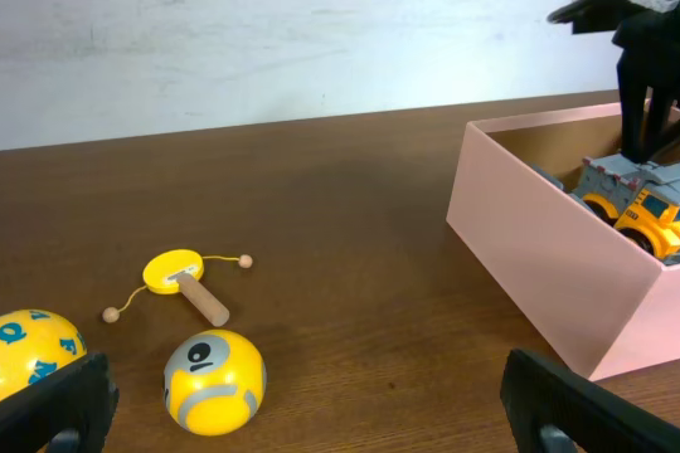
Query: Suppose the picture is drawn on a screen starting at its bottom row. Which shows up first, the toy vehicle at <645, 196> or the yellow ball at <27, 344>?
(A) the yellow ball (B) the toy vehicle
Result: A
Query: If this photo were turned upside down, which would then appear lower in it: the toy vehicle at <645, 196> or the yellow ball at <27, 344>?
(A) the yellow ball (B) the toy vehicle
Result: B
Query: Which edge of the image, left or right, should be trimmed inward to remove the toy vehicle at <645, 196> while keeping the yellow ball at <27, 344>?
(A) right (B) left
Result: A
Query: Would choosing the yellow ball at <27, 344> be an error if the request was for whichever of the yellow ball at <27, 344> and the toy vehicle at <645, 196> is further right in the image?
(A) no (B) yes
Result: B
